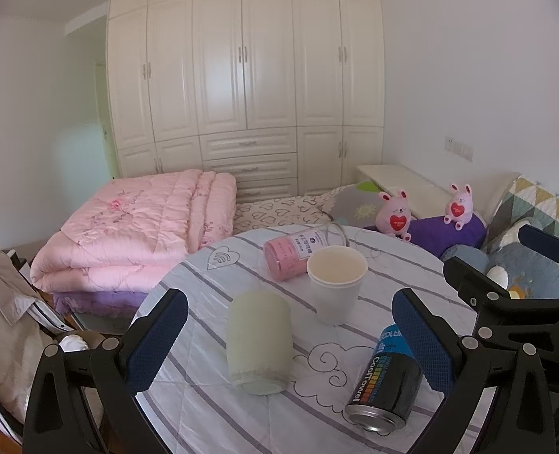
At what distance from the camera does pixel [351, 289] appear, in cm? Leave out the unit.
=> 26.1
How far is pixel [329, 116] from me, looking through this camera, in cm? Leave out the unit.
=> 181.7
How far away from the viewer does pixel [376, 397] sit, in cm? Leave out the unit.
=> 16.3
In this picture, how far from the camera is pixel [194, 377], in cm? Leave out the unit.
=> 23.8
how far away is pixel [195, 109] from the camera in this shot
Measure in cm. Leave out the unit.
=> 169.4
